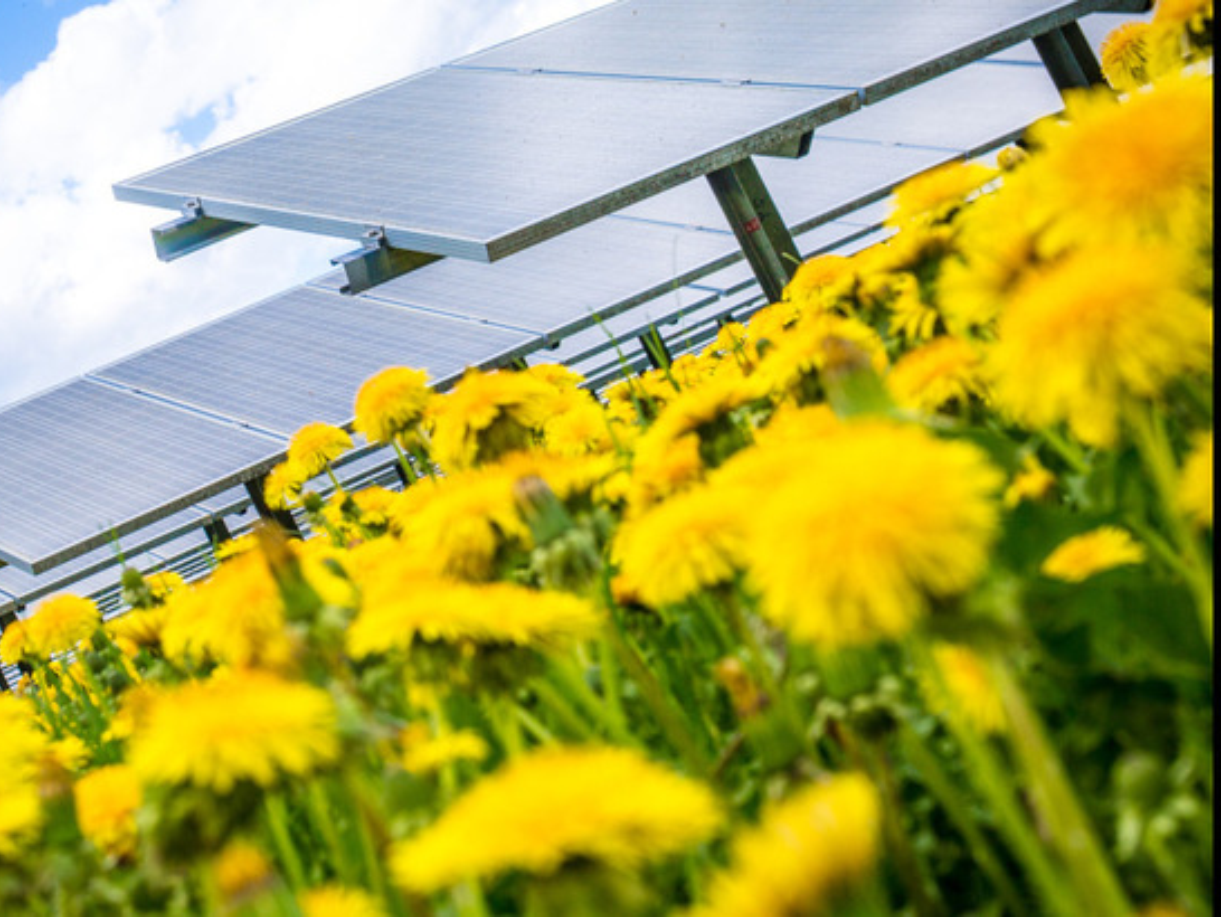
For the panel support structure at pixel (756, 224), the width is ten centimetres.
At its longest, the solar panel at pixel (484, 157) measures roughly one hundred sixty-two centimetres.
